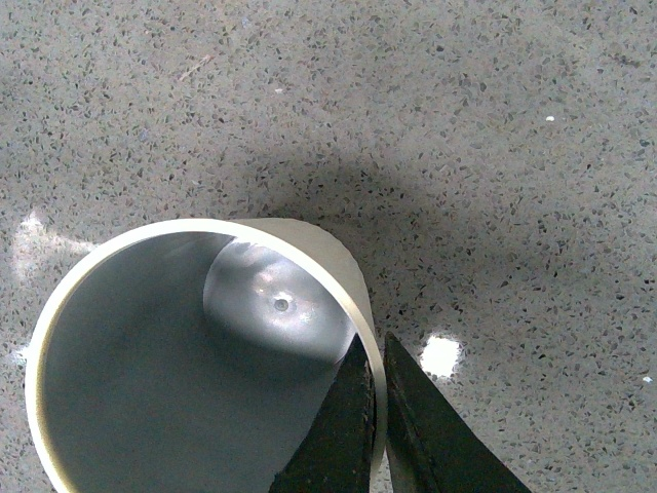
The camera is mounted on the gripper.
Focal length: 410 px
Operator: Say the depth of the point at [467, 98].
Robot: 172mm
Operator: So how far away from us is the point at [85, 197] in this picture?
Robot: 197mm
Operator: How far would I have to move to get from the point at [239, 396] to the point at [205, 223] in a straight line?
Robot: 90mm
Operator: Under 400mm from the camera, the point at [557, 333]? Yes or no?
Robot: yes
Operator: Can you tell me which is farther away, the point at [469, 227] or the point at [205, 223]?
Robot: the point at [469, 227]
Operator: the point at [239, 396] vs the point at [435, 143], which is further away
Robot: the point at [435, 143]
